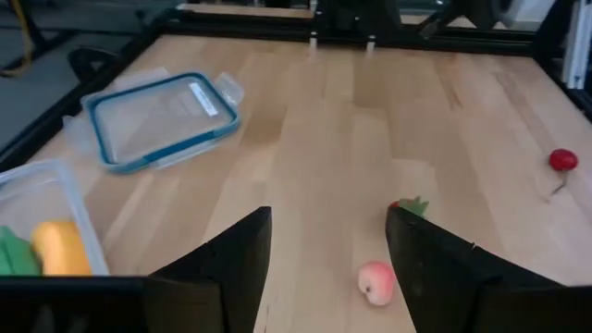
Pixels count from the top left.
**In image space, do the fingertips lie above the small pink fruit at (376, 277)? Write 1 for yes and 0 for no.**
1

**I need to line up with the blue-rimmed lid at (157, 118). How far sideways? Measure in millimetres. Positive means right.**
-199

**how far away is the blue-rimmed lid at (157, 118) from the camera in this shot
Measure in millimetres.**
396

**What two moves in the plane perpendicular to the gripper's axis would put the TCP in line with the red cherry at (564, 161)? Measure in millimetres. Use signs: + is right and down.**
+292, +50

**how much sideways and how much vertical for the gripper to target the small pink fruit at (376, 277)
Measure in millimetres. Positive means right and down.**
+50, +102

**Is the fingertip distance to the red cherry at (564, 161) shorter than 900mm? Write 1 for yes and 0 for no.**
1

